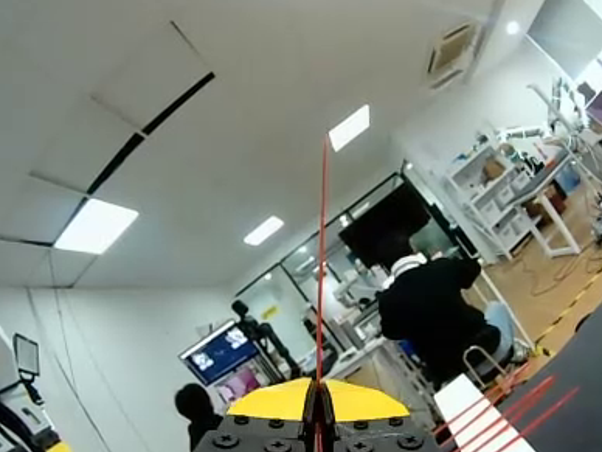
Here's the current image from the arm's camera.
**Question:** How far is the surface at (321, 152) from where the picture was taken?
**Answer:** 404 centimetres

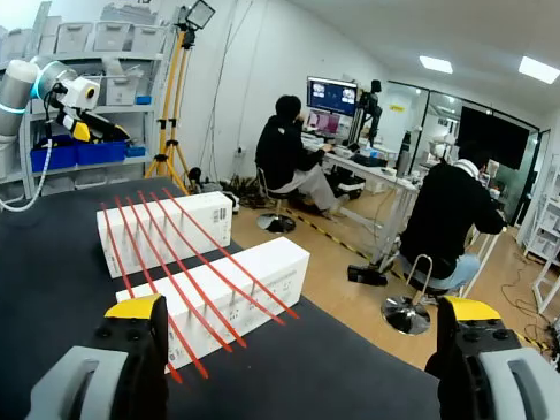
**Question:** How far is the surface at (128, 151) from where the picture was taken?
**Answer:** 165 centimetres

